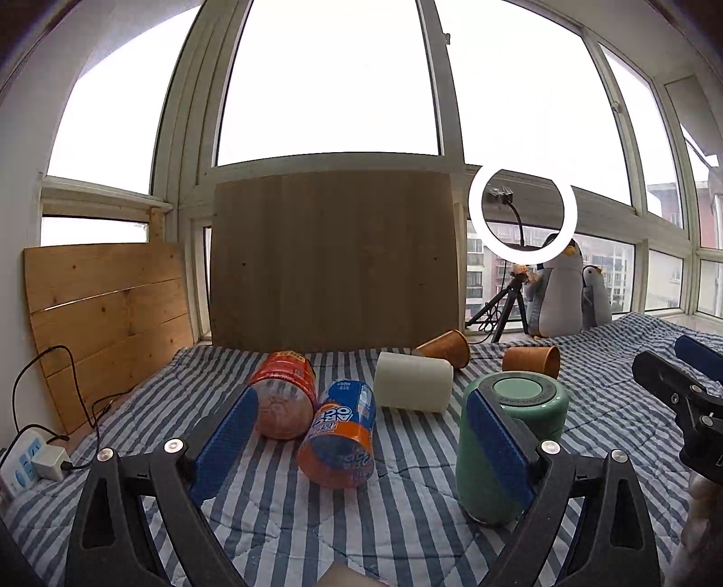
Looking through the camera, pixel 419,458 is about 25 cm away.
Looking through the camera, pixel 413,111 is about 59 cm away.
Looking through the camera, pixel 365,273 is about 57 cm away.
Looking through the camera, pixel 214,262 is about 56 cm away.
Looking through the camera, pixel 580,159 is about 62 cm away.
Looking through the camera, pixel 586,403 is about 30 cm away.
